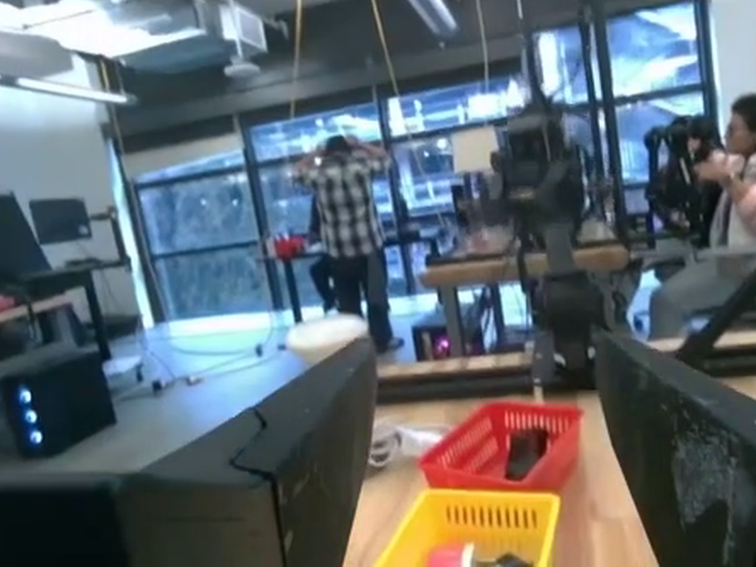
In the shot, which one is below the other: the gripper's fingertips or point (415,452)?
In the shot, point (415,452) is below the gripper's fingertips.
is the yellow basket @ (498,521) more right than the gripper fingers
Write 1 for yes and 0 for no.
1
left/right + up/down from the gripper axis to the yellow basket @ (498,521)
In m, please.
Move 0.032 meters right and 0.280 meters down.
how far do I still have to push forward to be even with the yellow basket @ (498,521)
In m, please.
0.240 meters along the approach axis.
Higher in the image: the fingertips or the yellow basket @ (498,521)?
In the image, the fingertips appear higher than the yellow basket @ (498,521).
